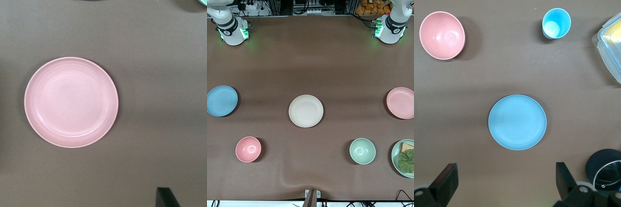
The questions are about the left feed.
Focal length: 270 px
(1) Quick one: is the pink plate at 71,102 under 10 cm wide? (Y/N)
Solution: N.
(2) Could you estimate how far the pink plate at 71,102 is from the camera, in centimeters?
Solution: About 59.6 cm.
